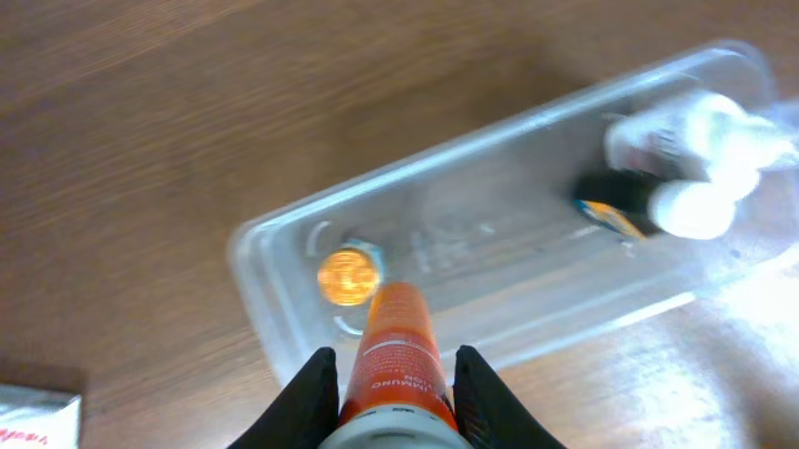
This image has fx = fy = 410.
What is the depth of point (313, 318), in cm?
34.2
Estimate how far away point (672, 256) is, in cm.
32.9
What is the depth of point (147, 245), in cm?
34.1
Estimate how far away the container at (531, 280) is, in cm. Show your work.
Real size ≈ 19.3 cm
Edges: (485, 127), (564, 346)
Apparent size = √((564 − 485)² + (346 − 127)²) = 233 px
Distance from the camera = focal length × real size ÷ apparent size = 410 × 19.3 ÷ 233 = 34.0 cm
